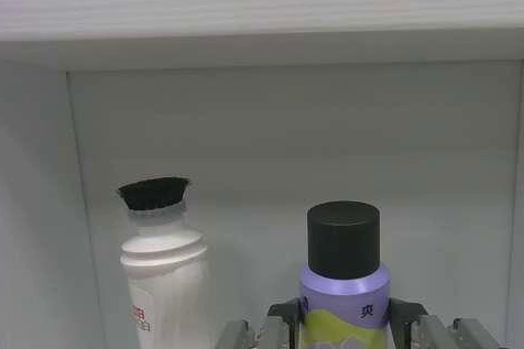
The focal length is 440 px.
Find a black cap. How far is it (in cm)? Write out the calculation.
Pixel: (163, 192)
Endpoints: (124, 199), (185, 189)
Span in the image = √((185 - 124)² + (199 - 189)²) = 62 px
True span ≈ 2.8 cm
Distance from the camera = focal length × true span / span in the image = 440 × 2.8 / 62 = 19.9 cm
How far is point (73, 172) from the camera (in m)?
0.257
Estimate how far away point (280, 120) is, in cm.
26.2
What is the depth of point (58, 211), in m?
0.238
